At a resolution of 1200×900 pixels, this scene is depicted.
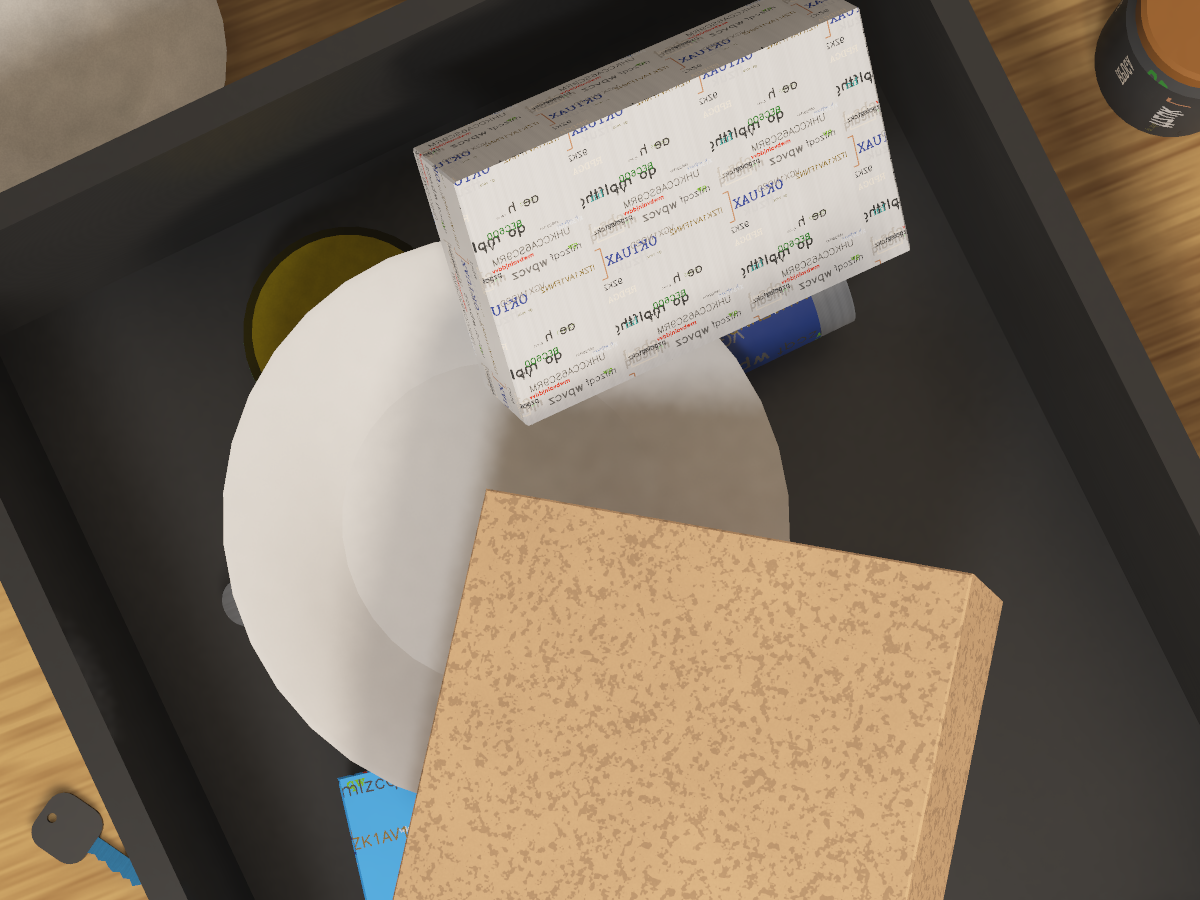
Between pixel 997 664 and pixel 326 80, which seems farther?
pixel 997 664

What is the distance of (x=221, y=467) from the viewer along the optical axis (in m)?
1.228

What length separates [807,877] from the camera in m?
1.001

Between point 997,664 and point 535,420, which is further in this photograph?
point 997,664

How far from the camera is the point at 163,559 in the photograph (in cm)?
122.4

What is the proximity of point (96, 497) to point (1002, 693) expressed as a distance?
1.241ft

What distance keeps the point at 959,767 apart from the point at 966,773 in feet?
0.045

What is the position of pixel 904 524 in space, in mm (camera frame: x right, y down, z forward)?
(124, 30, 1226)

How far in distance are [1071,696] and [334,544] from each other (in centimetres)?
31.5

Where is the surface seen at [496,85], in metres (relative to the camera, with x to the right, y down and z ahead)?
(-0.042, -0.148, 1.216)

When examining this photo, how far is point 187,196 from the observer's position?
1151mm

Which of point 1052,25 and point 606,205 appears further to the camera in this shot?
point 1052,25

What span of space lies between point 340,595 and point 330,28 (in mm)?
267

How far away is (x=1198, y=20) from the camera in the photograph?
1146 mm

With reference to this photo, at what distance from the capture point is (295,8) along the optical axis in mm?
1249

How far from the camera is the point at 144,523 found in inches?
48.25

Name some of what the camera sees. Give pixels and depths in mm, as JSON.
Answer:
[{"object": "box", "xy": [665, 200], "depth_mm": 1077}]

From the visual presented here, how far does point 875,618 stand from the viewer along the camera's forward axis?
1.013 m
